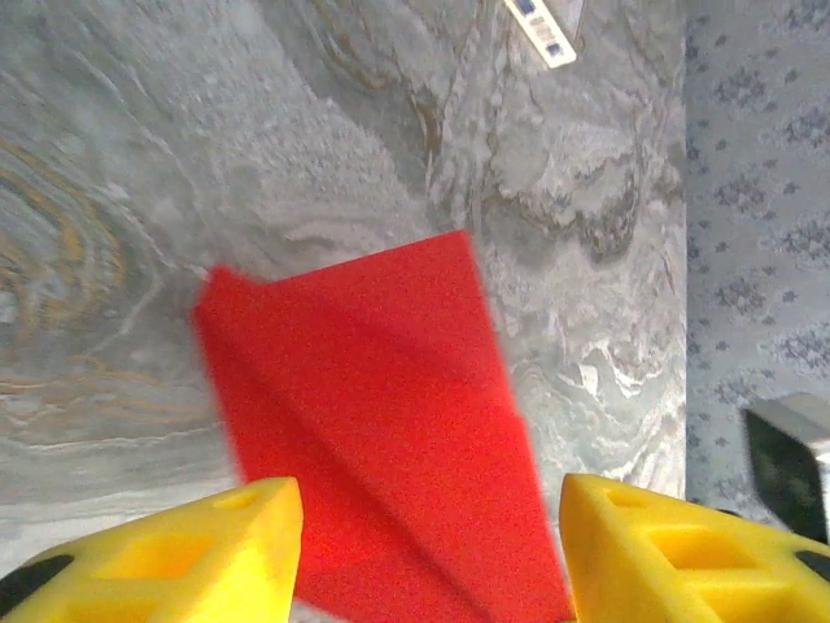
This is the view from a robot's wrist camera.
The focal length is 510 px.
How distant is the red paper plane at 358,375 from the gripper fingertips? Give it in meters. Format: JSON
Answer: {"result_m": 0.06}
